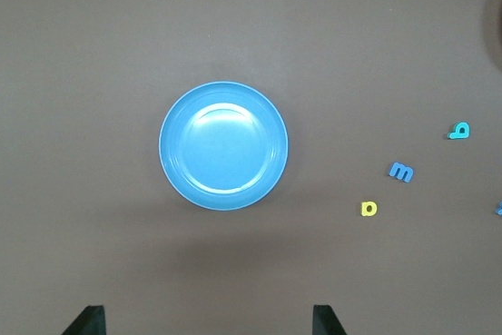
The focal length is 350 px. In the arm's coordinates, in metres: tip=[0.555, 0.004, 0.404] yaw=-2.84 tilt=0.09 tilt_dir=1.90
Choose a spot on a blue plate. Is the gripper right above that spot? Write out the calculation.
Blue plate: pixel (222, 139)
Going straight down, the gripper lands at: (225, 173)
Gap right in the image ≈ -0.003 m
Gap up in the image ≈ 0.055 m
Image right, in the arm's axes = (cos(yaw), sin(yaw)) = (cos(-2.84), sin(-2.84)) = (-0.955, -0.297)
Image up, in the arm's axes = (-sin(yaw), cos(yaw)) = (0.297, -0.955)
Move = gap right × image right + gap up × image up = -0.003 × (-0.955, -0.297) + 0.055 × (0.297, -0.955) = (0.019, -0.052) m
New position = tip + move = (0.555, 0.004) + (0.019, -0.052) = (0.574, -0.048) m
Length of the move = √(0.019² + (-0.052)²) = 0.055 m
Lined up (within 0.02 m)? 0.055 ≥ 0.02, so no
